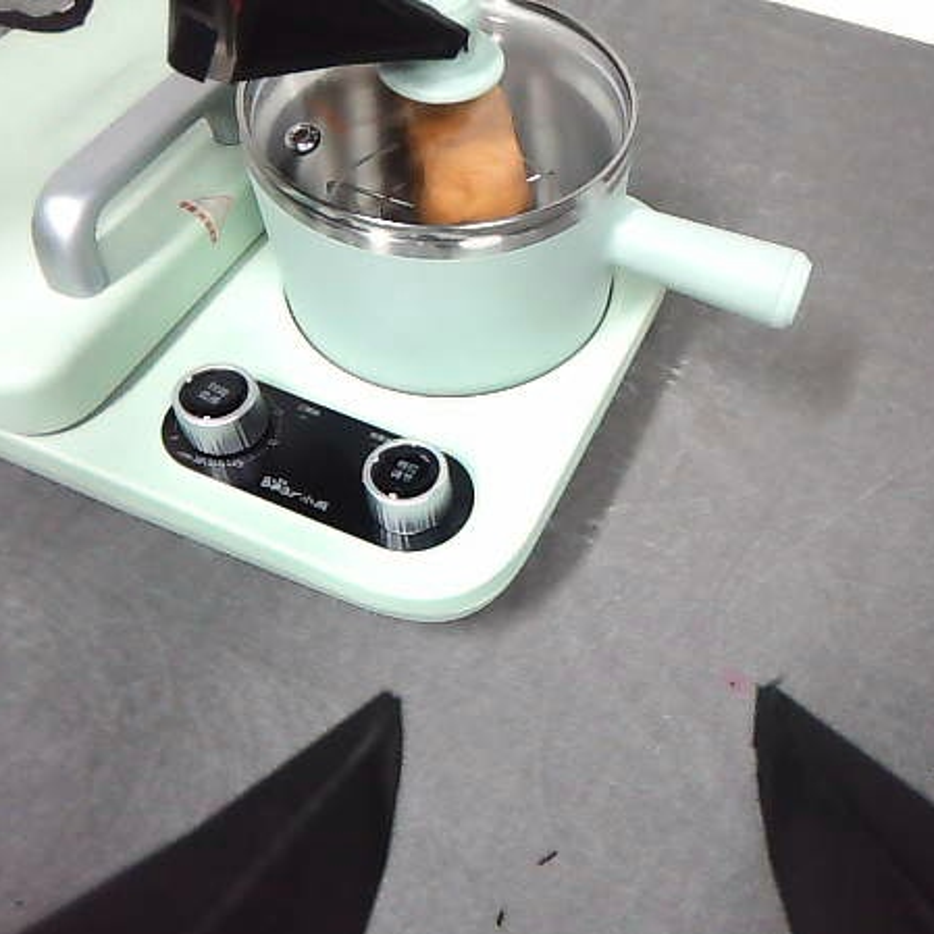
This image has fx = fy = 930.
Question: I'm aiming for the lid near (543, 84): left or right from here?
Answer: Left

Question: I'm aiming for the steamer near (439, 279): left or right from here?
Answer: Left

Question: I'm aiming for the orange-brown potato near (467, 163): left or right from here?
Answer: Left

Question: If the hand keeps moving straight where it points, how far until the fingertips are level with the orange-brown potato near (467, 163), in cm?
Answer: Approx. 28.9 centimetres

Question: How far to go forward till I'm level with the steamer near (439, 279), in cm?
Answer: Approx. 24.8 centimetres

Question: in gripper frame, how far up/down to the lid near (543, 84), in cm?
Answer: 9.1 centimetres up

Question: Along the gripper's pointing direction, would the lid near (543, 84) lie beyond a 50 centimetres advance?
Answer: No

